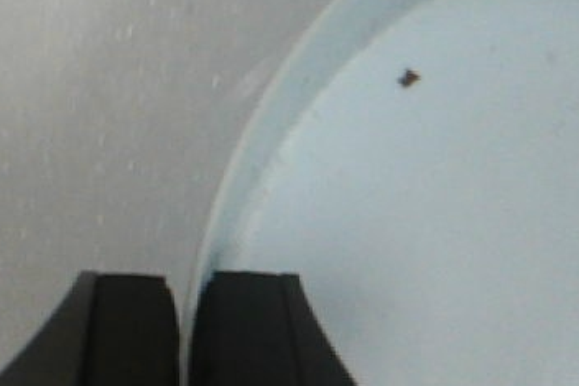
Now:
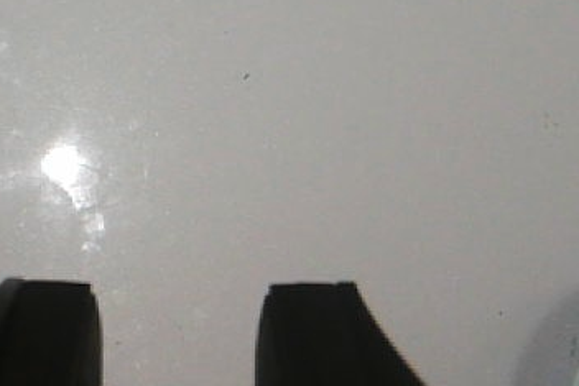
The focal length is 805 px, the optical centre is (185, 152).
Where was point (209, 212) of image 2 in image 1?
out of view
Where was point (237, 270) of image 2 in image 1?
out of view
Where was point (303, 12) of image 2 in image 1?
out of view
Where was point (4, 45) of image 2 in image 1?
out of view
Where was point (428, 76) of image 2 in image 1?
out of view
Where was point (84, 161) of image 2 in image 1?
out of view
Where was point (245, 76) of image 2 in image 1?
out of view
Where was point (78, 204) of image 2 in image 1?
out of view
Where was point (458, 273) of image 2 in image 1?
out of view
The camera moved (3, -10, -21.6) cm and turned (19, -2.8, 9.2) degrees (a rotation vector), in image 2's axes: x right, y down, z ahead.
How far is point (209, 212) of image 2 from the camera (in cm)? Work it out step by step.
Match in image 1: out of view, so can't triangulate
Depth by eye ≈ 41.2 cm
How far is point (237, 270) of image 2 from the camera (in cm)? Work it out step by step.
Match in image 1: out of view, so can't triangulate
Depth by eye ≈ 40.0 cm
